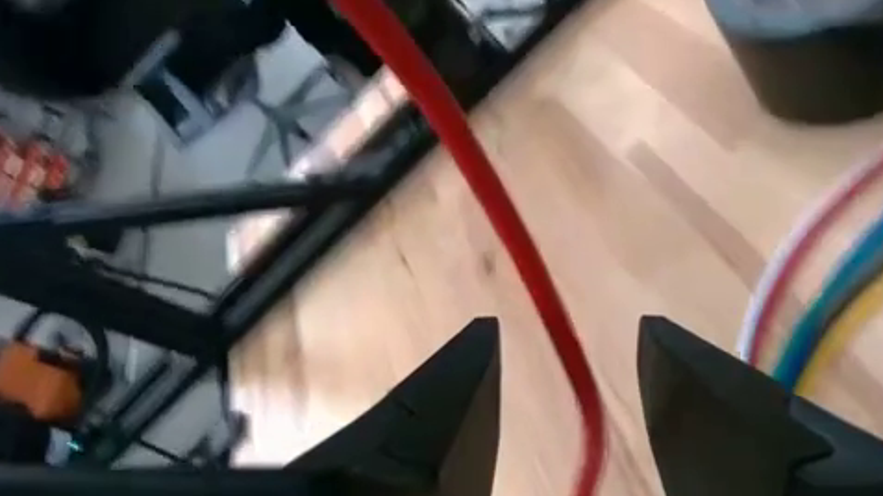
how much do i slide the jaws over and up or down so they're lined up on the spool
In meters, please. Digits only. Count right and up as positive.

(+0.122, +0.054)

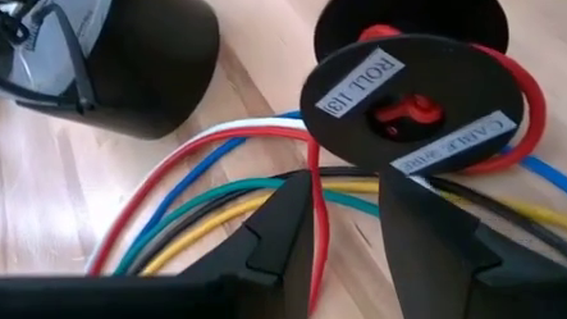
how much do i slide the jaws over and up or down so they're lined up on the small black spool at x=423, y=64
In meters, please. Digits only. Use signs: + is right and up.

(+0.021, +0.030)

